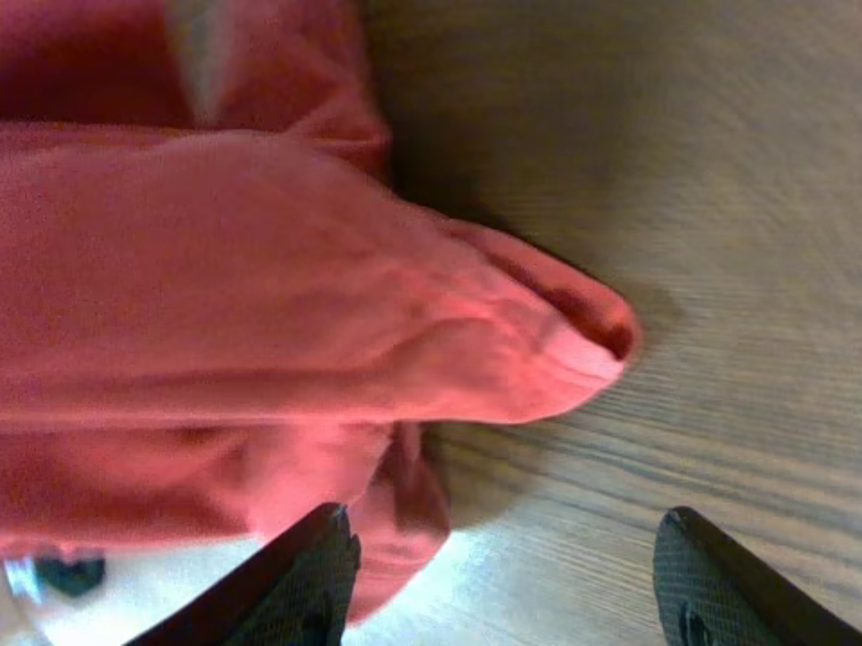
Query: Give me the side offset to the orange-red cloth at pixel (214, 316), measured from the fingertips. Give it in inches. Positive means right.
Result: -2.9
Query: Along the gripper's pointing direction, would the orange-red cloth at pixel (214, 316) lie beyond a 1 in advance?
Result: Yes
